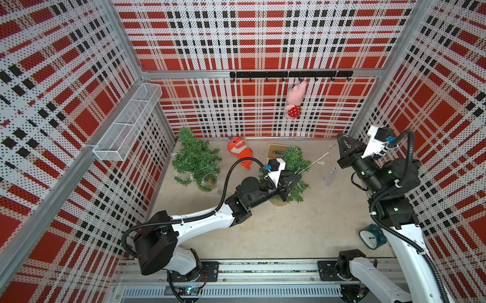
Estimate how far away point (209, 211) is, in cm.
52.6
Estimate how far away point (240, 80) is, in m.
0.967
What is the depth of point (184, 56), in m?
0.868
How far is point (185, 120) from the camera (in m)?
1.171
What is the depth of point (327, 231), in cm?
85.0
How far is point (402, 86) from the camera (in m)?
0.834
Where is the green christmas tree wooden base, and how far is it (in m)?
(193, 152), 0.768 m
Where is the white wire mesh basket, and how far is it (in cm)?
(144, 101), 79.1 cm
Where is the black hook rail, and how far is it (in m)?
(331, 74), 0.900 m
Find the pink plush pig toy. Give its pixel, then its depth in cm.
(295, 95), 92.5 cm
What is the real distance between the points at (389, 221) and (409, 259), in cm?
8.1
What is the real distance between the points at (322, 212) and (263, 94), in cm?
69.8
